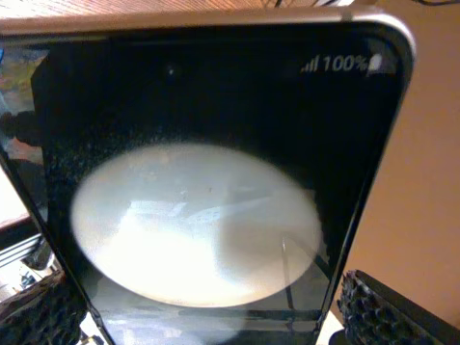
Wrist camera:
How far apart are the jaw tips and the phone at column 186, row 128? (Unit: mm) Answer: 56 mm
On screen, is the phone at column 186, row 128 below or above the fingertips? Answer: above
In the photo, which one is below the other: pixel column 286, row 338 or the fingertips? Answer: pixel column 286, row 338
